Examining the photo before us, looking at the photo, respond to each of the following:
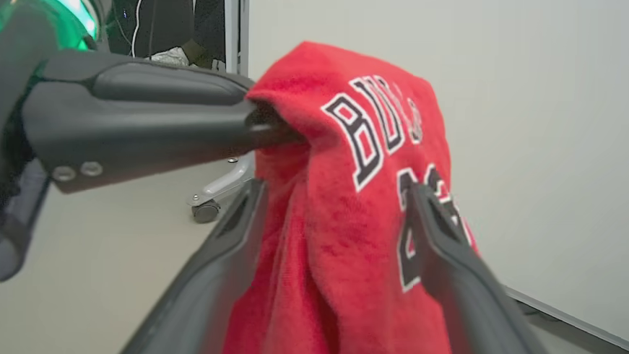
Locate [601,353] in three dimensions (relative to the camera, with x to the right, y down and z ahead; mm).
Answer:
(567, 351, 641)

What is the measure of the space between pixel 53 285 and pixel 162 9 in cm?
129.1

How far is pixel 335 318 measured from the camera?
0.095m

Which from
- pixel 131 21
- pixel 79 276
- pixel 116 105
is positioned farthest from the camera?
pixel 131 21

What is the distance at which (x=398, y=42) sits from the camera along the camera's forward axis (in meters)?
0.623

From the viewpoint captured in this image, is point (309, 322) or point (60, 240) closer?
point (309, 322)

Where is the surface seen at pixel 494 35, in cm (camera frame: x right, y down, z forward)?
(28.1, -22.2, 53.0)

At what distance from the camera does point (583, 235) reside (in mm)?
561

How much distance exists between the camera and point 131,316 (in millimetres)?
661

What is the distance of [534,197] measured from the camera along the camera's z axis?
0.585m

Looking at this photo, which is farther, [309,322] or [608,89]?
[608,89]

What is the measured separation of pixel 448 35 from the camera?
570mm

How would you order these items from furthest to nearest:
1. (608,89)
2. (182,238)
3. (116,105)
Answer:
(182,238) → (608,89) → (116,105)

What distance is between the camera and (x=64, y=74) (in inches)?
3.58

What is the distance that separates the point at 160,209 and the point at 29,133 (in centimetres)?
91.8

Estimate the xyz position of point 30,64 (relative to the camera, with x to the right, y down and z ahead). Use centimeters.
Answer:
(-7.4, -2.9, 9.4)

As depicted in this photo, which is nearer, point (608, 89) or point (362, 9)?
point (608, 89)

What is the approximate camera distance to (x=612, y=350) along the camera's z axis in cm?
64.7

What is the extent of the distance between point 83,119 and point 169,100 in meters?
0.020

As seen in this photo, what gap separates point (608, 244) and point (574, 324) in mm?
186

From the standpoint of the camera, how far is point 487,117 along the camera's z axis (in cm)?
58.3

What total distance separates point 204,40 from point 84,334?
1.275 meters

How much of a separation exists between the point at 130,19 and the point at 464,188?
4.416ft
